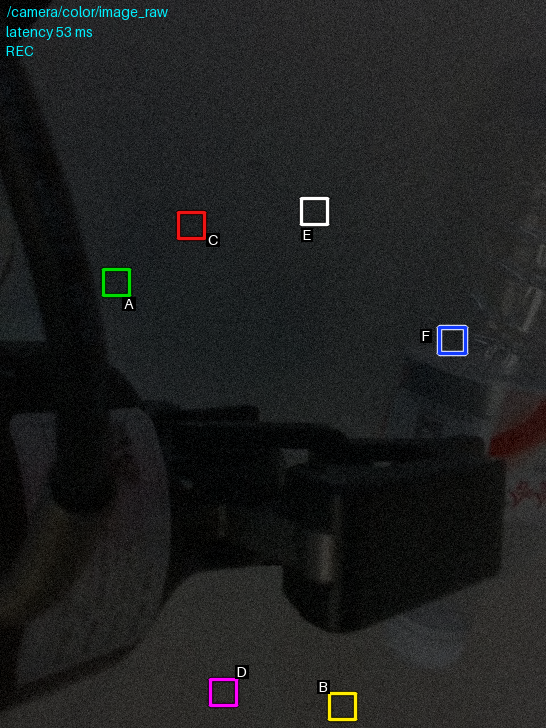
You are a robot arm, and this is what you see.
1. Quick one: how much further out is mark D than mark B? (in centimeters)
5.9 cm
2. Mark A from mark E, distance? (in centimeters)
17.9 cm
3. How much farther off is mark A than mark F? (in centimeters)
24.3 cm
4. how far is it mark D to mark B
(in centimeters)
8.9 cm
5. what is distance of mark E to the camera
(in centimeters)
36.5 cm
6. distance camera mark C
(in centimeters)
43.2 cm
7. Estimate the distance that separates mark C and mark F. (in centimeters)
23.3 cm
